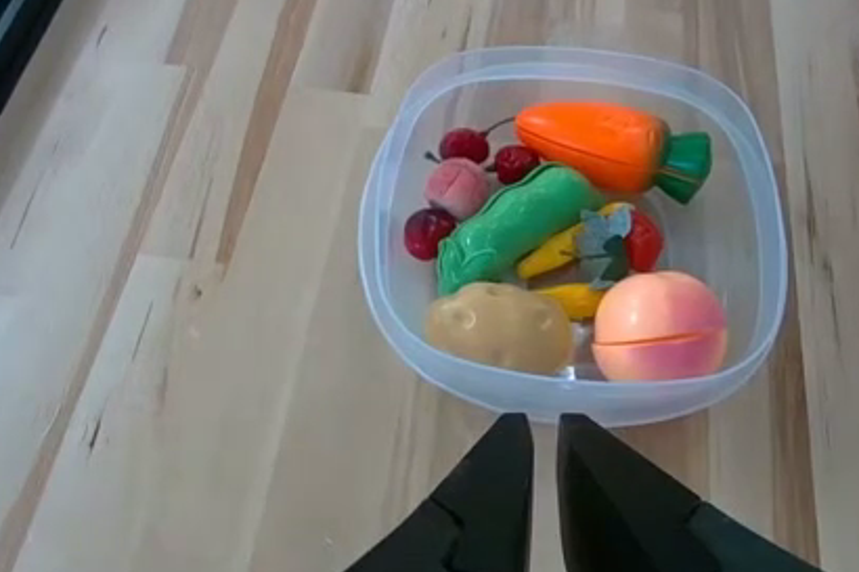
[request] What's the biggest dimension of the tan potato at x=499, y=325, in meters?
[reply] roughly 0.061 m
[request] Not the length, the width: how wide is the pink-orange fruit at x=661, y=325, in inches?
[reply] roughly 2.1 in
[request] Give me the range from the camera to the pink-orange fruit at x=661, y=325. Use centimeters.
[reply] roughly 26.8 cm
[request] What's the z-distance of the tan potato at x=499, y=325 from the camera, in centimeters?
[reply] roughly 27.1 cm
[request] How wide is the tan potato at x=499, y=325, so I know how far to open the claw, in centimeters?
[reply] roughly 3.3 cm
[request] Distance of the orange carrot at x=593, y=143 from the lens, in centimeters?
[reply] roughly 30.5 cm
